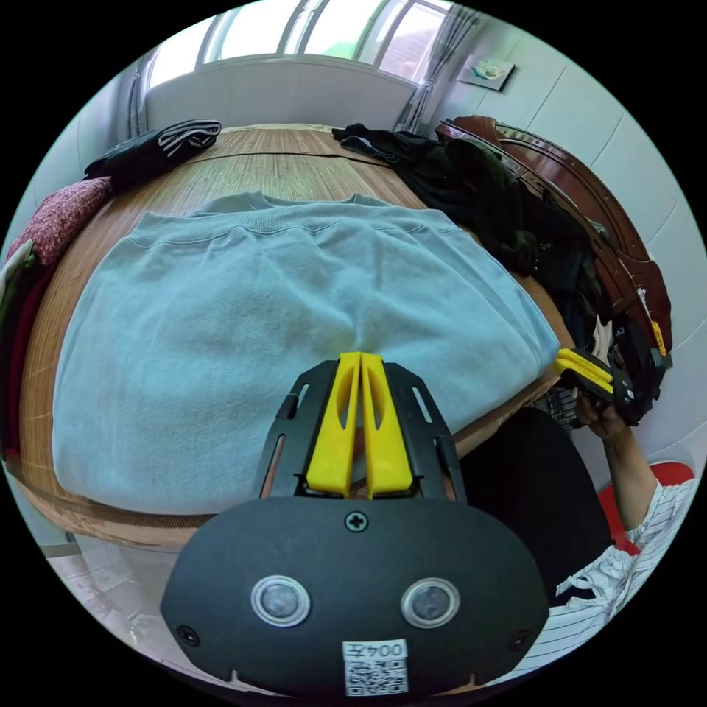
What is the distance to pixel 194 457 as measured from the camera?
15.1 centimetres

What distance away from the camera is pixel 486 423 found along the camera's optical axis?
257 millimetres

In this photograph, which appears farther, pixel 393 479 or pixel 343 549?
pixel 393 479

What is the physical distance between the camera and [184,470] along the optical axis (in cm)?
14.2

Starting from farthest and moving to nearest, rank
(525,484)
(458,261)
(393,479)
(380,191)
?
(380,191), (458,261), (525,484), (393,479)

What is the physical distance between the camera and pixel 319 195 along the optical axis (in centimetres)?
39.9

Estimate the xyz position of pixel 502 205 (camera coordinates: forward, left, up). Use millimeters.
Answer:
(501, -517, 552)

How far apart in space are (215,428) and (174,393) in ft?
0.206

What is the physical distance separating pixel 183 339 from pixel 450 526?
26.7 cm

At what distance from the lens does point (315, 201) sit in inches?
14.62

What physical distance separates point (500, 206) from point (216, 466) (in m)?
0.975

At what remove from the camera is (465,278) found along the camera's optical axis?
304 millimetres

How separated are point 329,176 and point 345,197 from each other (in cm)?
15.2

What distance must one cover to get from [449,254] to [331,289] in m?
0.235

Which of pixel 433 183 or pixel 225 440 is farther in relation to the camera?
pixel 433 183

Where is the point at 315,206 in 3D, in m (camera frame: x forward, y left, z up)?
(0.317, 0.076, 0.285)

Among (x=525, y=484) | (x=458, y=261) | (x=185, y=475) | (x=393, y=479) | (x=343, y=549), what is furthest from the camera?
(x=458, y=261)

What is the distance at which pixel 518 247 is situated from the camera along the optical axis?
0.483 m

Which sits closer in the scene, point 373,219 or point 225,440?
point 225,440

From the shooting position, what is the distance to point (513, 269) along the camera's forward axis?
1.739ft

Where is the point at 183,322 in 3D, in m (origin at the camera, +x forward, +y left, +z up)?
(0.183, 0.196, 0.044)

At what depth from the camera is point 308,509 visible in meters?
0.049

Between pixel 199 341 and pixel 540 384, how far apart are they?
1.835ft
